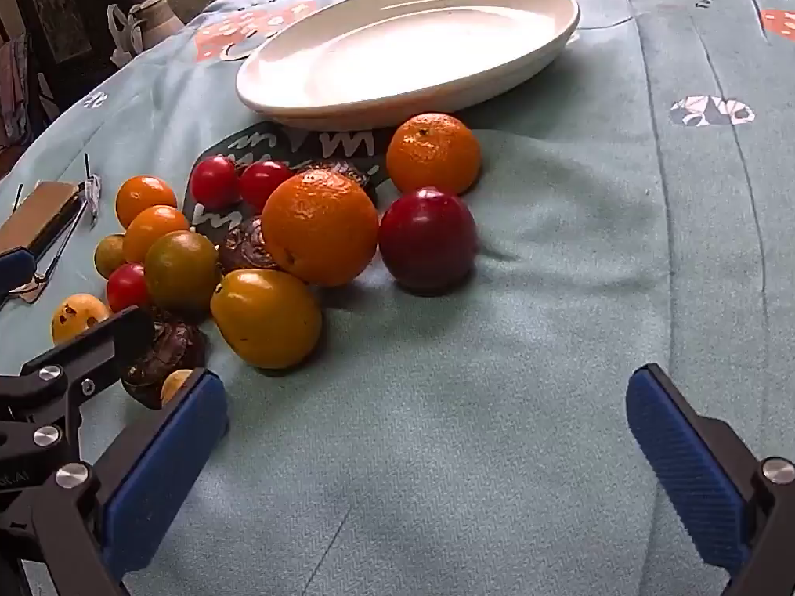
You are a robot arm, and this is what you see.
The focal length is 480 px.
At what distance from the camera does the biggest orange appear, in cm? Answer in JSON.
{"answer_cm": 17.1}
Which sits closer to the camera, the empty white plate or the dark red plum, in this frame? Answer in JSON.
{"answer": "dark red plum"}
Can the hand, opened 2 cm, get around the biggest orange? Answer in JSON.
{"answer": false}
